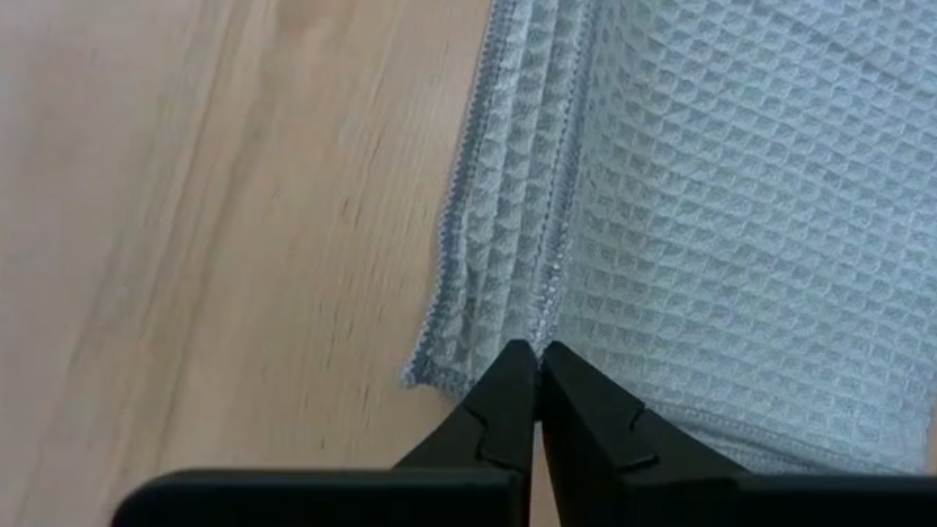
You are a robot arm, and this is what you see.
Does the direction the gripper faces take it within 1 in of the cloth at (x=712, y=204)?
no
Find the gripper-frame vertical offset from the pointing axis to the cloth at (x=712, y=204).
up: 1.0 in
